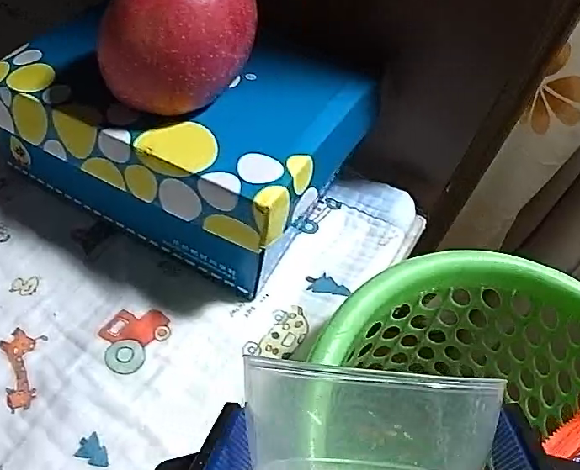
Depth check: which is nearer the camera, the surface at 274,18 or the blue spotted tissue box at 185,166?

blue spotted tissue box at 185,166

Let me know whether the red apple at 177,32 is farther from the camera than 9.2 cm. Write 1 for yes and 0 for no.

1

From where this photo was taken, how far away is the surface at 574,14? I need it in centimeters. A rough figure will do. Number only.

26

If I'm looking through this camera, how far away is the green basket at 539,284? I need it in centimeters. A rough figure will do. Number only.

30

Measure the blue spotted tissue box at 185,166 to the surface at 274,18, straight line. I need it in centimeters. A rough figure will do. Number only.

17

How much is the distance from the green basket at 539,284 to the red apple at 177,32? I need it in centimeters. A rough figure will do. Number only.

26

